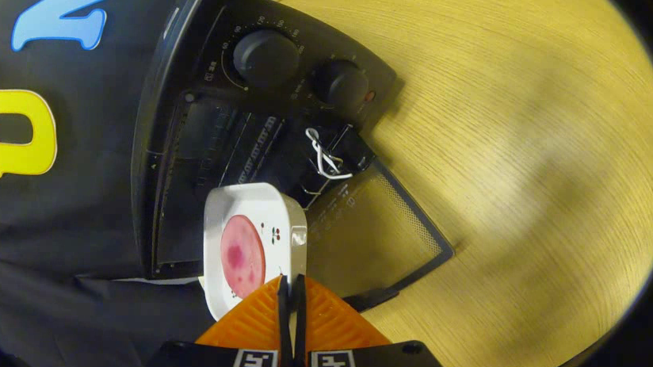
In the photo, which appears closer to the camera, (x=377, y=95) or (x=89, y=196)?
(x=377, y=95)

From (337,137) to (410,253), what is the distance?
12.9cm

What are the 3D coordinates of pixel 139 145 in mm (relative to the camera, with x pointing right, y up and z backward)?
(-128, 29, -140)

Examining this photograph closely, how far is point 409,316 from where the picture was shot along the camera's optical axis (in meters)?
0.196

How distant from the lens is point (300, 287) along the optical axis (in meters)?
0.126

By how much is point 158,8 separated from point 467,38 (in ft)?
1.833

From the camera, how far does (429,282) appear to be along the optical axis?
0.627 feet

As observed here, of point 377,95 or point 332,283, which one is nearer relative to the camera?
point 377,95

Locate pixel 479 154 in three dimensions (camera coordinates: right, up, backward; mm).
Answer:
(120, 24, -173)

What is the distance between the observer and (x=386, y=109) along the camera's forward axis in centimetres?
23.7

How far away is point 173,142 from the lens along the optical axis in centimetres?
13.6

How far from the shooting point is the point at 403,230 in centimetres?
21.4

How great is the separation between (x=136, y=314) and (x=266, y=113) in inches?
31.45

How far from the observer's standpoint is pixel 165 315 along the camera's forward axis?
54.4 cm

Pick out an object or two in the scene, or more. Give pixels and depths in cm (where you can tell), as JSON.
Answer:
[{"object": "black booth cloth", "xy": [55, 217]}, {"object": "wooden table", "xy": [515, 122]}, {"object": "white square plate", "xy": [261, 205]}, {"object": "black toaster oven", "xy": [230, 90], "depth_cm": 13.2}]

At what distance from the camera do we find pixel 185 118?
13.0 centimetres

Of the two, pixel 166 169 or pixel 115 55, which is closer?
pixel 166 169

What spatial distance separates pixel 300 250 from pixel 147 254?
175 millimetres
